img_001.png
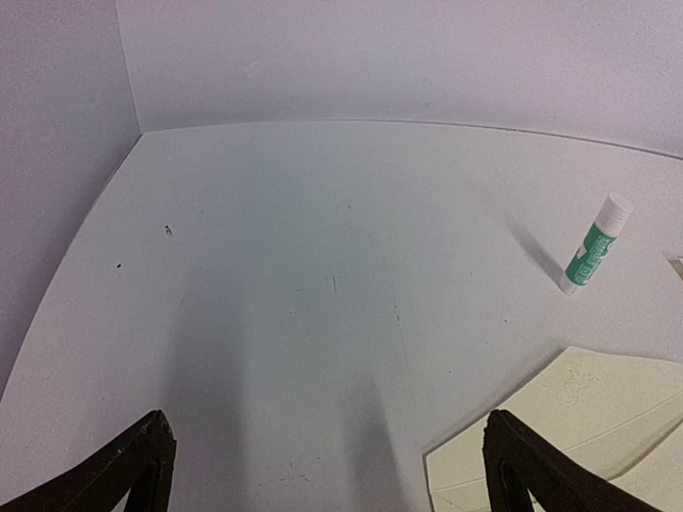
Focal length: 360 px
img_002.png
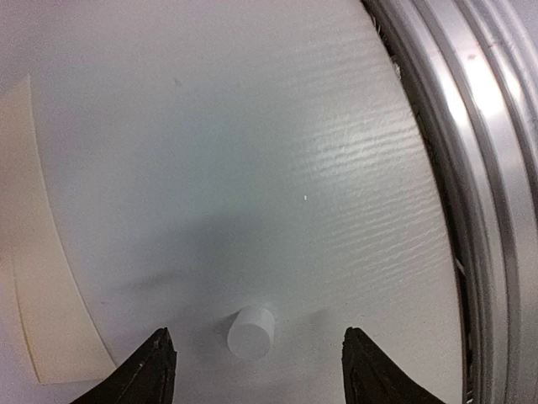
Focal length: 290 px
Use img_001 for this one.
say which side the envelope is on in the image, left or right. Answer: right
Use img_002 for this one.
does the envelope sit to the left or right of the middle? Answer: left
